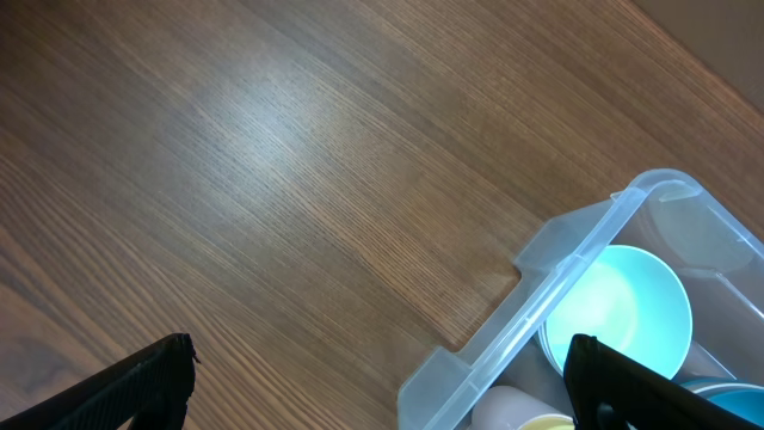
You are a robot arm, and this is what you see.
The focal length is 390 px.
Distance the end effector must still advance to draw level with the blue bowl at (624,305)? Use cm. The axial distance from the jaws to the blue bowl at (624,305) is 20.3 cm.
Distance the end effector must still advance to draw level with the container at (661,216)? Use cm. The axial distance from the jaws to the container at (661,216) is 17.5 cm.
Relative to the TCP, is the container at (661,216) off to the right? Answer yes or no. Yes
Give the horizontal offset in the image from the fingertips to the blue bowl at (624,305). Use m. The lateral move that lines the hand up with the blue bowl at (624,305) is 0.216 m to the right.
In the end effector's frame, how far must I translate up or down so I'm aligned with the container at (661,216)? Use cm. In the gripper's frame, the vertical correction needed to align with the container at (661,216) is 4.9 cm down.
